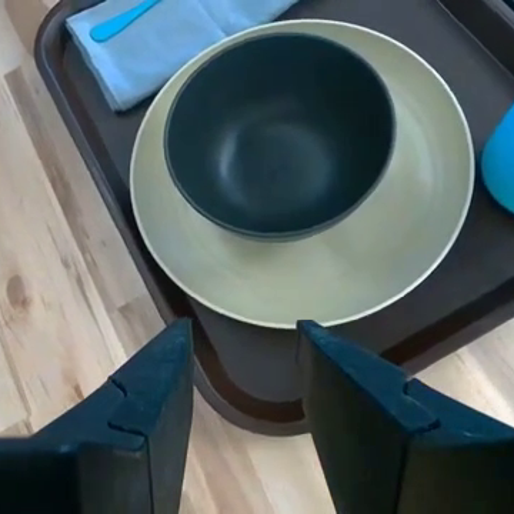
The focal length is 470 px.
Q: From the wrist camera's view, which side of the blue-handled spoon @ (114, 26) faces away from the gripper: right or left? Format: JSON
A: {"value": "left"}
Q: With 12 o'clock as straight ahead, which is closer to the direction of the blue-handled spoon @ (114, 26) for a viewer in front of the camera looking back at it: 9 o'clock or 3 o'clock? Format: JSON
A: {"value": "3 o'clock"}
